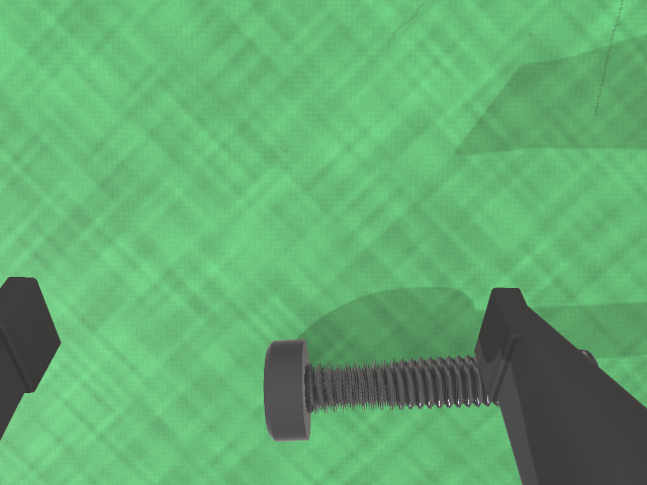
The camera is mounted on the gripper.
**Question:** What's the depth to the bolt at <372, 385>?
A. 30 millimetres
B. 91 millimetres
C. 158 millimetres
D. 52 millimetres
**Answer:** C. 158 millimetres

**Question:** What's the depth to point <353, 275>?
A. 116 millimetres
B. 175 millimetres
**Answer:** B. 175 millimetres

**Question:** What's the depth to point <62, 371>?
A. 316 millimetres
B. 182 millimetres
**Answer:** B. 182 millimetres

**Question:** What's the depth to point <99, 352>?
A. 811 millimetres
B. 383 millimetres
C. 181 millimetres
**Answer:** C. 181 millimetres

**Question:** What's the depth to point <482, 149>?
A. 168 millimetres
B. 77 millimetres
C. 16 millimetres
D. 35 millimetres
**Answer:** A. 168 millimetres

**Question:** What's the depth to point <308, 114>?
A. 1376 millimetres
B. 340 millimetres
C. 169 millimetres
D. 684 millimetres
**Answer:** C. 169 millimetres

